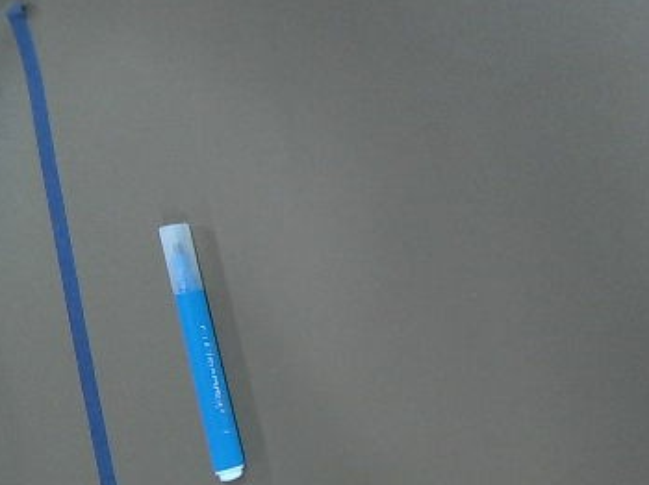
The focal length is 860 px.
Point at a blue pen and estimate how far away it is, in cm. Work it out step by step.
Position in the image: (216, 404)
Opposite edges: (174, 223), (232, 480)
Apparent size = √((232 - 174)² + (480 - 223)²) = 263 px
Actual size ≈ 13.4 cm
Distance from the camera = focal length × actual size / apparent size = 860 × 13.4 / 263 = 43.8 cm
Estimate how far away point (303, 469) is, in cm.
43.2
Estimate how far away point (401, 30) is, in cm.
40.6
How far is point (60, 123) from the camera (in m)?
0.46
